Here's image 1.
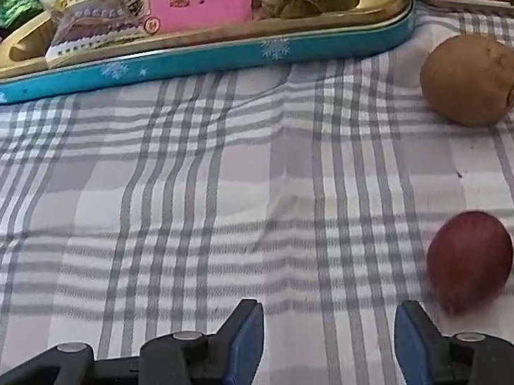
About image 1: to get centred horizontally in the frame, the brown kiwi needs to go left.
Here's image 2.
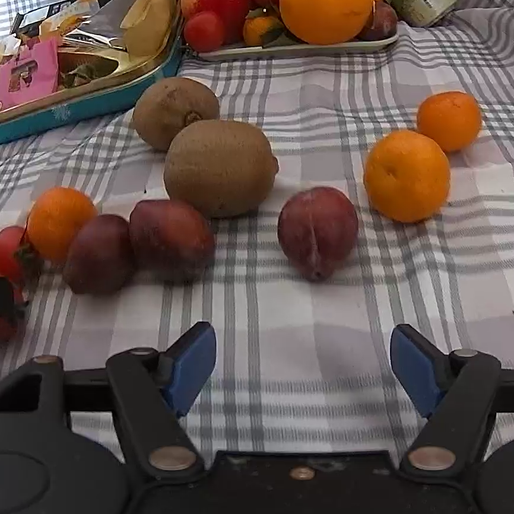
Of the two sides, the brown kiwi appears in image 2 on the left.
